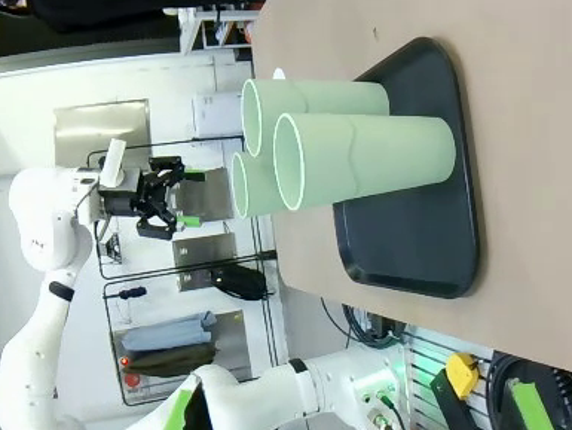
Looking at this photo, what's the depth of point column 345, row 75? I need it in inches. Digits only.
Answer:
28.4
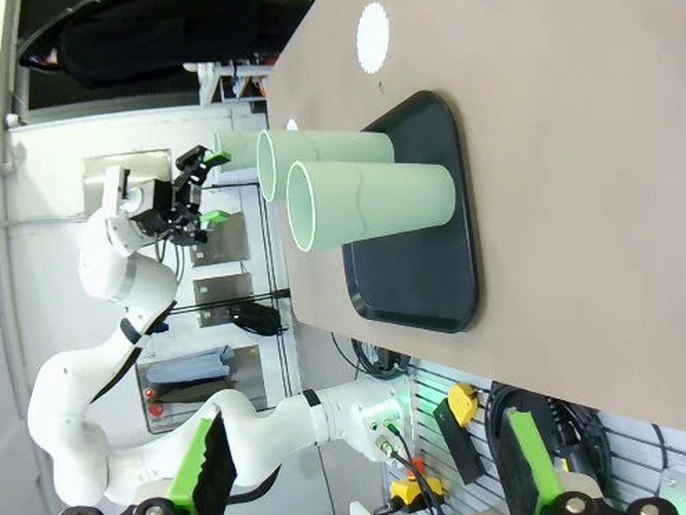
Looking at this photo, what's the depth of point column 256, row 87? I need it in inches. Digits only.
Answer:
148.5
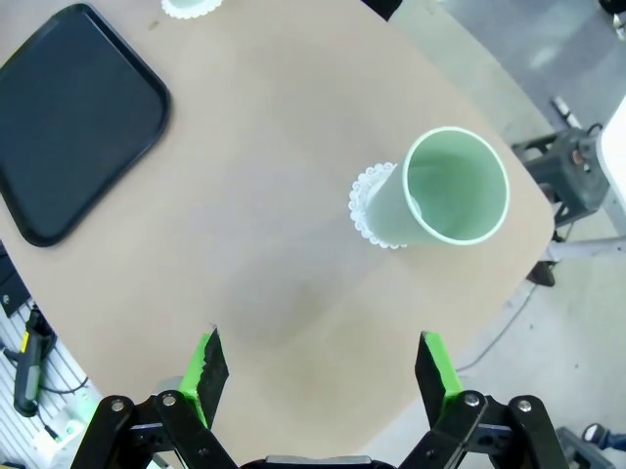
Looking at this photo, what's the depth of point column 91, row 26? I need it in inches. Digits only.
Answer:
14.8
